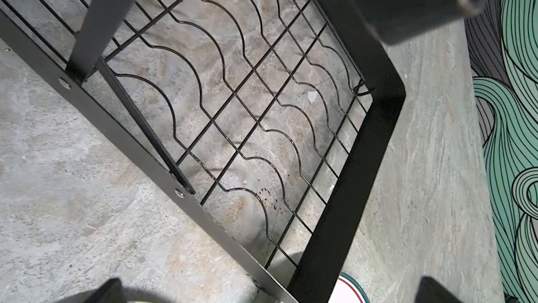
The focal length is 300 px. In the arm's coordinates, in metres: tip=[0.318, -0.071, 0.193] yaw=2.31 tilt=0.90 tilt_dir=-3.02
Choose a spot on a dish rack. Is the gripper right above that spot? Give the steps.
Dish rack: pixel (242, 88)
Going straight down, the gripper lands at: (137, 227)
Offset right in the image: about 0.083 m
Offset up in the image: about 0.116 m
Image right, in the arm's axes = (cos(yaw), sin(yaw)) = (cos(2.31), sin(2.31)) = (-0.674, 0.739)
Image up, in the arm's axes = (-sin(yaw), cos(yaw)) = (-0.739, -0.674)
Move = offset right * image right + offset up * image up = 0.083 * (-0.674, 0.739) + 0.116 * (-0.739, -0.674) = (-0.142, -0.017) m
New position = tip + move = (0.318, -0.071) + (-0.142, -0.017) = (0.176, -0.088) m
Length of the move = sqrt((-0.142)^2 + (-0.017)^2) = 0.143 m
Lined up (within 0.02 m)? 0.143 >= 0.02, so no
